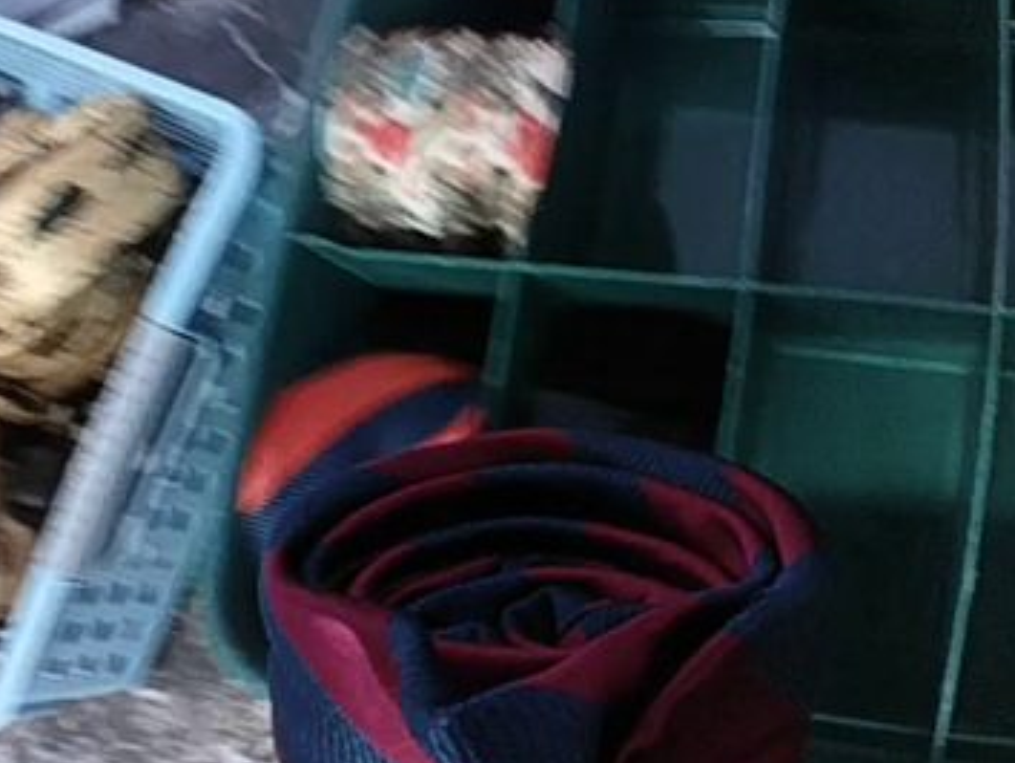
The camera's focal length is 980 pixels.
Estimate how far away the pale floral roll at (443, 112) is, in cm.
27.0
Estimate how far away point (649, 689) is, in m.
0.091
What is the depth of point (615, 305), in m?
0.262
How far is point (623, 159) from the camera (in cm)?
31.4
